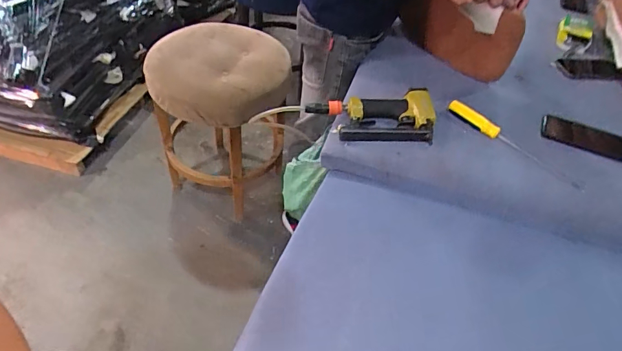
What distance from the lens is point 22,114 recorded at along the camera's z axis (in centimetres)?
162.6

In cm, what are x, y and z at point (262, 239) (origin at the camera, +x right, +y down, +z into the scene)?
(-18.3, 23.9, 158.4)

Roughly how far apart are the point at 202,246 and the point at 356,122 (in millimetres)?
970

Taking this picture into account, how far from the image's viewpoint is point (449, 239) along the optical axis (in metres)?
0.695

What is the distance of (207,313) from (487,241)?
101.4 centimetres

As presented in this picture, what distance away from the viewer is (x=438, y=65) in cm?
95.4

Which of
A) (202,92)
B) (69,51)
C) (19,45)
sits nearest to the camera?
(202,92)

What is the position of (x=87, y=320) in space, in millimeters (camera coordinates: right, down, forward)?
(-708, 458, 1338)

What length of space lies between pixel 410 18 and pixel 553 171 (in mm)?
492

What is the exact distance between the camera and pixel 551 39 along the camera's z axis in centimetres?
111.6

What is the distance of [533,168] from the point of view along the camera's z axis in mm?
789

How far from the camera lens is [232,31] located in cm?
145.6

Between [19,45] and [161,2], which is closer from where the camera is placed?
[19,45]

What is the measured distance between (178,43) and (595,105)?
1.125m

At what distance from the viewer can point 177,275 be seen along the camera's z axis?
148.9cm

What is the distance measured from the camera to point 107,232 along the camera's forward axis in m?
1.577

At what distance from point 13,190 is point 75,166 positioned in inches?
10.13

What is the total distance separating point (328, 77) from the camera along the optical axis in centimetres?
103.3

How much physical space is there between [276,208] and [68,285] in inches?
29.48

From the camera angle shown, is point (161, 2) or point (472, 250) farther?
point (161, 2)

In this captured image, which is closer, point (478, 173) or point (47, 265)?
point (478, 173)

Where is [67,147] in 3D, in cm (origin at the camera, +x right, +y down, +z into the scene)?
(-97.9, -11.1, 169.9)

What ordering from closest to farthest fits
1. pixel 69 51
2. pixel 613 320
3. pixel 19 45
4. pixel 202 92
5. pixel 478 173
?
pixel 613 320, pixel 478 173, pixel 202 92, pixel 19 45, pixel 69 51
